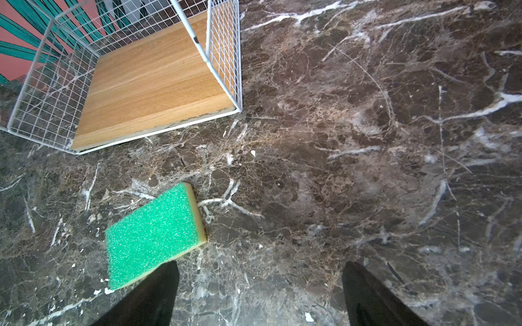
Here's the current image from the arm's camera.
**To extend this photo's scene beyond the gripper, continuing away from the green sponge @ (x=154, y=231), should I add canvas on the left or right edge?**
right

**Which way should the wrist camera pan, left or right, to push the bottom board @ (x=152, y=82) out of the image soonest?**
right

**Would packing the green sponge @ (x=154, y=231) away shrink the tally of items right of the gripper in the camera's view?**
no

